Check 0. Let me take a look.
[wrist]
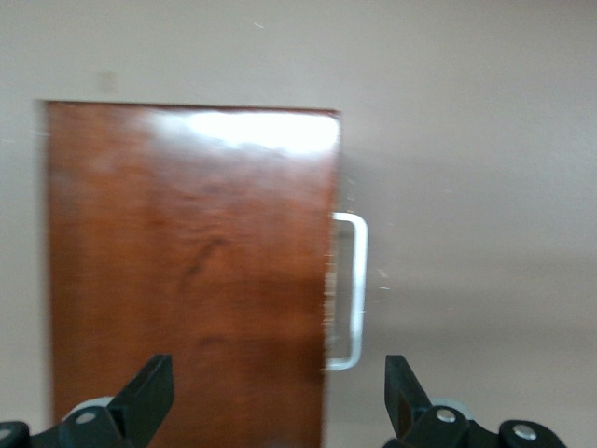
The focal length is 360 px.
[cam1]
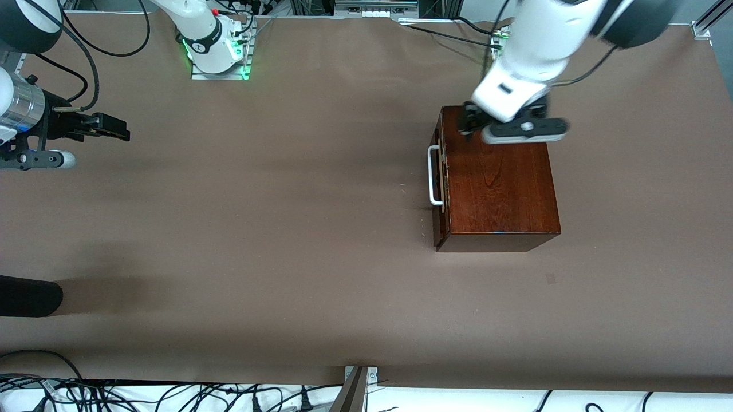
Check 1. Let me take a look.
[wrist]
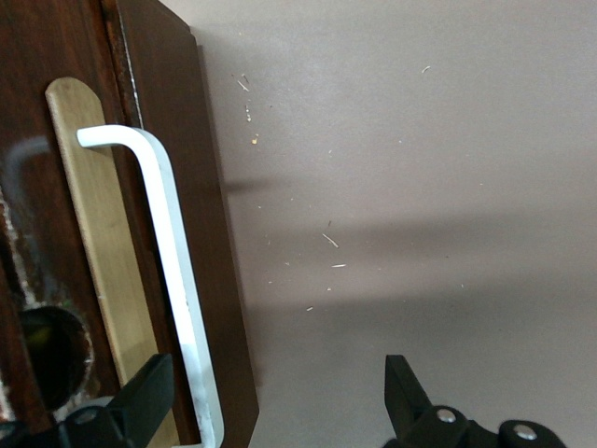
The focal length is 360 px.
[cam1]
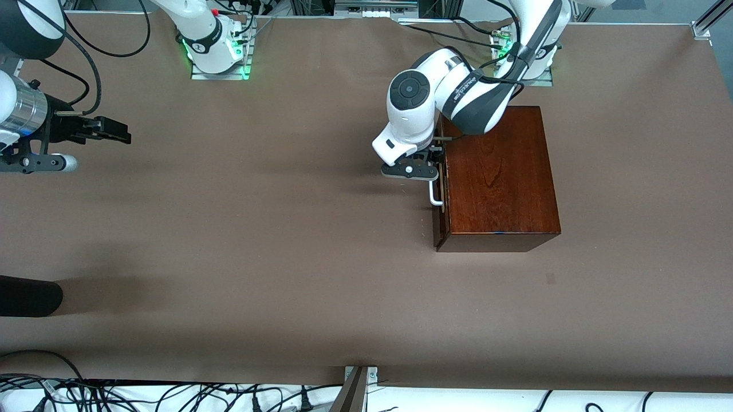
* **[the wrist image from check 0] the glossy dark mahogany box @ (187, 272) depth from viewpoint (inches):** 12.5
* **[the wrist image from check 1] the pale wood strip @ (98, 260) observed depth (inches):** 5.8
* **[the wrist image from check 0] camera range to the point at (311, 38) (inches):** 19.7
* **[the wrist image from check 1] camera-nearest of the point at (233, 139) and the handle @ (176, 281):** handle @ (176, 281)
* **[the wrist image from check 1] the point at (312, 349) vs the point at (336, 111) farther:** point at (312, 349)
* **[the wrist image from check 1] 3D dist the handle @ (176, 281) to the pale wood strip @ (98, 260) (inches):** 1.3
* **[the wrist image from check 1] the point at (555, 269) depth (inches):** 11.3
